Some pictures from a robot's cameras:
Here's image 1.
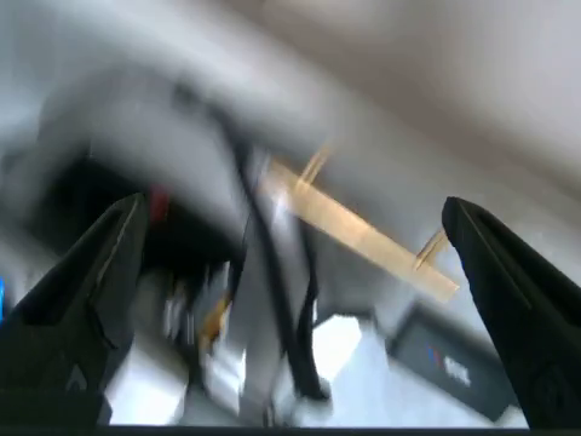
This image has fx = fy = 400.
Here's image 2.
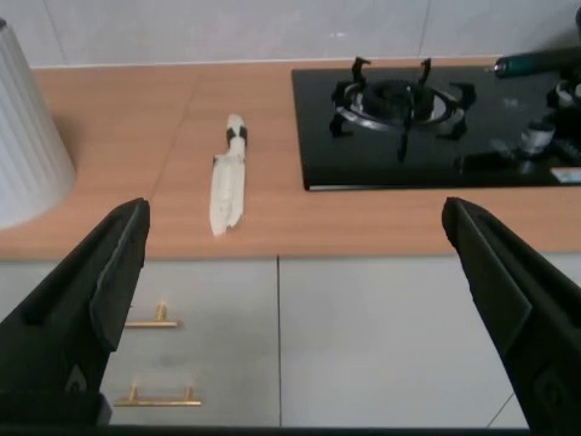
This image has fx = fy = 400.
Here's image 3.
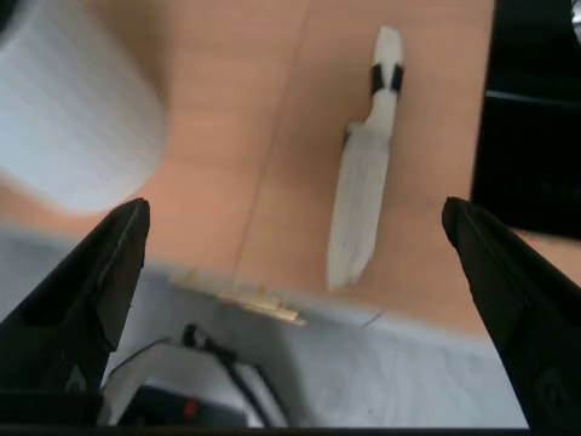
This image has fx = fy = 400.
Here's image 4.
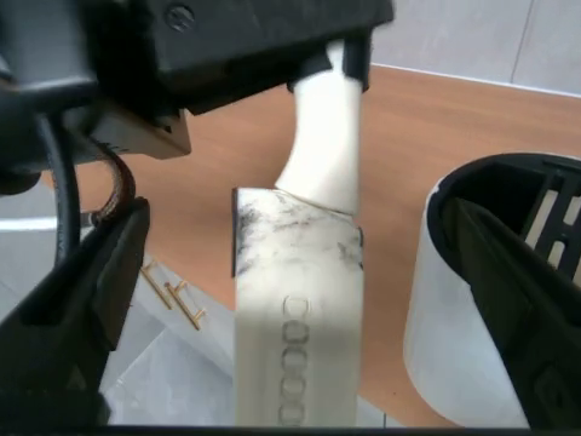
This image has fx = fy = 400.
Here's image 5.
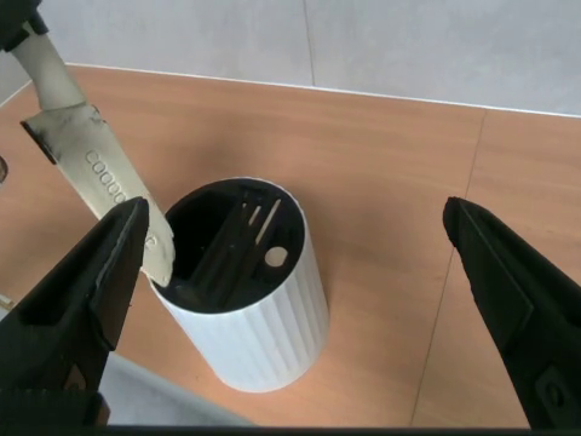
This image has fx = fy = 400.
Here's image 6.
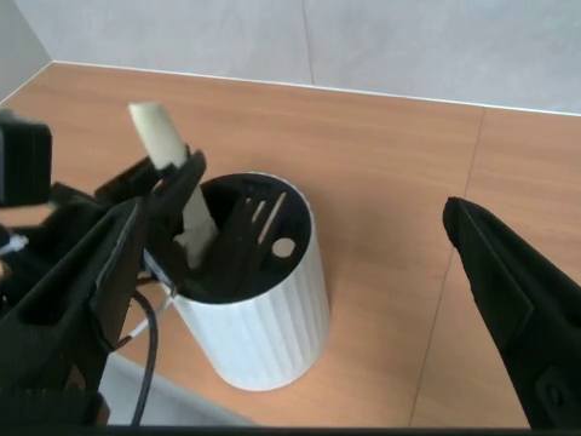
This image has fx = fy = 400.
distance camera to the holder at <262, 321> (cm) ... 35.5
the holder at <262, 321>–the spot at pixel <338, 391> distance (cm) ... 16.2
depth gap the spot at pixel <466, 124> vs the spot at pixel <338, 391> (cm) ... 22.0
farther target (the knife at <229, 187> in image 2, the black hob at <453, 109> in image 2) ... black hob
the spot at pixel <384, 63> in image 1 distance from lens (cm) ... 33.1
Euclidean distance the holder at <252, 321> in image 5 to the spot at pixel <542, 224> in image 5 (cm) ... 45.1
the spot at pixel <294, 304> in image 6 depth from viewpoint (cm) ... 37.0
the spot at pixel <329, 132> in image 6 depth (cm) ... 74.3
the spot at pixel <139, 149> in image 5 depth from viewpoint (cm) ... 82.0
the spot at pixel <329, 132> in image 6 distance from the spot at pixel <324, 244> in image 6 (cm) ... 25.3
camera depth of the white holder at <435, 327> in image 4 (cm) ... 29.4
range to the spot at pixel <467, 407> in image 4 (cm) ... 31.7
